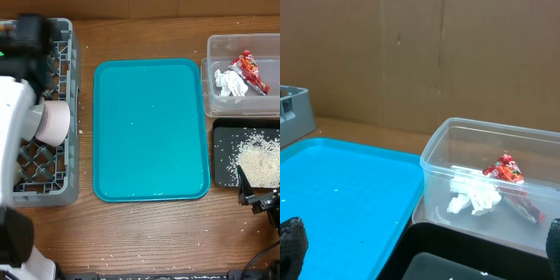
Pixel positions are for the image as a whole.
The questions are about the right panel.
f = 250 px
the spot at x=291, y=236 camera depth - 9 centimetres
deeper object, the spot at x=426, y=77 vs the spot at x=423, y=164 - The spot at x=426, y=77
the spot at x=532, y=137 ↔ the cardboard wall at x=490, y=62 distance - 20 centimetres
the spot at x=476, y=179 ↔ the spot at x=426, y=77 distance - 37 centimetres
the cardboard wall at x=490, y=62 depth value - 54 centimetres
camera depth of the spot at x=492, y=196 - 30 centimetres
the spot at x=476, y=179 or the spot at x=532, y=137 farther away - The spot at x=532, y=137
